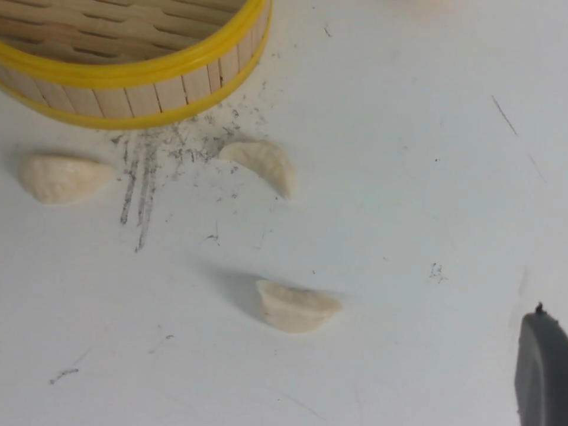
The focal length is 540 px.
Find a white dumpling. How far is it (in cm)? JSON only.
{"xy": [59, 178], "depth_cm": 34.9}
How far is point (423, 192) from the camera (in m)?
0.416
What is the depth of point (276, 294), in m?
0.346
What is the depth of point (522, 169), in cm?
43.9
